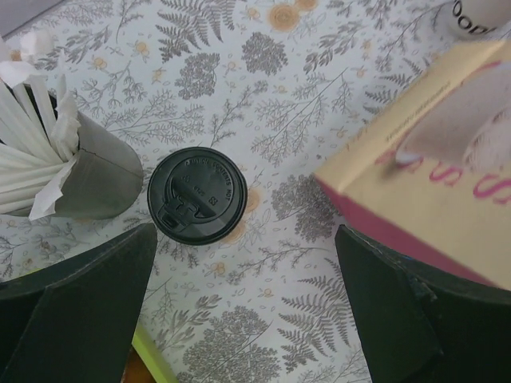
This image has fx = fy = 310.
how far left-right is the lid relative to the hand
That's 4.5 cm to the left.
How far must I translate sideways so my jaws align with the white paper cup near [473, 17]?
27.8 cm to the right, roughly.
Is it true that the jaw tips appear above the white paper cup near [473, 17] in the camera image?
No.
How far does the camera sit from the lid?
It's 27.6 cm away.
